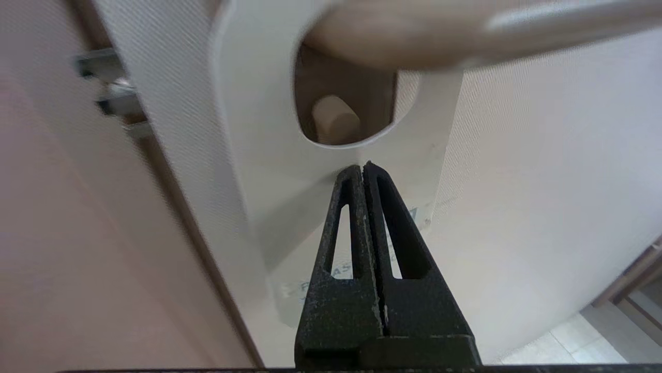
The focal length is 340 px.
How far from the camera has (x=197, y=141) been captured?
0.160 m

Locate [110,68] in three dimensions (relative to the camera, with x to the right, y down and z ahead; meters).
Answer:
(-0.097, -0.054, 0.147)

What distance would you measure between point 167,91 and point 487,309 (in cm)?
57.7

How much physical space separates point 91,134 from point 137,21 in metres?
0.087

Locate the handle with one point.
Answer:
[466,36]

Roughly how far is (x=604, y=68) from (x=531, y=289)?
0.454 m

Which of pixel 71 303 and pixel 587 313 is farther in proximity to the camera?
pixel 587 313

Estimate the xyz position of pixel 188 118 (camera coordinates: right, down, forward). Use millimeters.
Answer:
(-65, -33, 151)

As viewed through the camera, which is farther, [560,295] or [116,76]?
[560,295]

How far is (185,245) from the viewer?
25.4cm

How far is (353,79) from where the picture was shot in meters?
0.145

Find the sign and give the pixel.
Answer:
(258, 156)

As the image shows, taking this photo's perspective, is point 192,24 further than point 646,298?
No

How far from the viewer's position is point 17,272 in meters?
0.242

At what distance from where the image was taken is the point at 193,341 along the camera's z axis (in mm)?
373

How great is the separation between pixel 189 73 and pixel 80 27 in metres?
0.051

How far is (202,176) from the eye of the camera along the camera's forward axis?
172 millimetres

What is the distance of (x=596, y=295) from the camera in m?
0.976

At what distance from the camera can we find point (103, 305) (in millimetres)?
292
